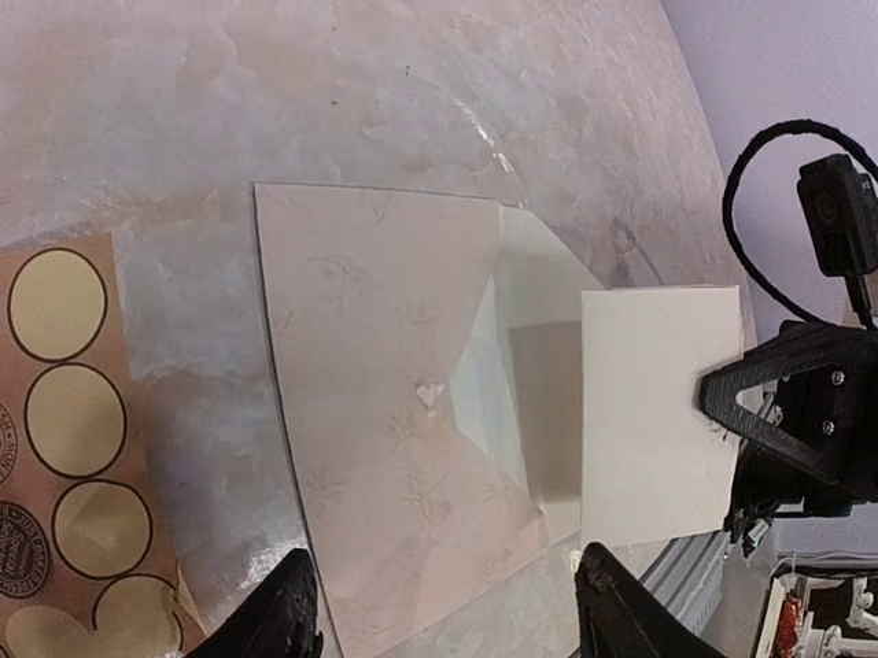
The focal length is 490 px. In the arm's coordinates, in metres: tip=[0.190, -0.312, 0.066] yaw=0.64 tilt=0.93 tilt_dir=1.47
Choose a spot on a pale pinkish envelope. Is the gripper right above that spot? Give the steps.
Pale pinkish envelope: pixel (376, 277)
Going straight down, the gripper lands at: (315, 523)
Gap right in the image: about 0.023 m
Gap up in the image: about 0.080 m
Image right, in the arm's axes = (cos(yaw), sin(yaw)) = (cos(0.64), sin(0.64)) = (0.802, 0.597)
Image up, in the arm's axes = (-sin(yaw), cos(yaw)) = (-0.597, 0.802)
Move = gap right * image right + gap up * image up = 0.023 * (0.802, 0.597) + 0.080 * (-0.597, 0.802) = (-0.029, 0.078) m
Goal = tip + move = (0.190, -0.312) + (-0.029, 0.078) = (0.161, -0.234) m
Length of the move = sqrt((-0.029)^2 + 0.078^2) = 0.083 m
Lined up (within 0.02 m)? 0.083 >= 0.02, so no
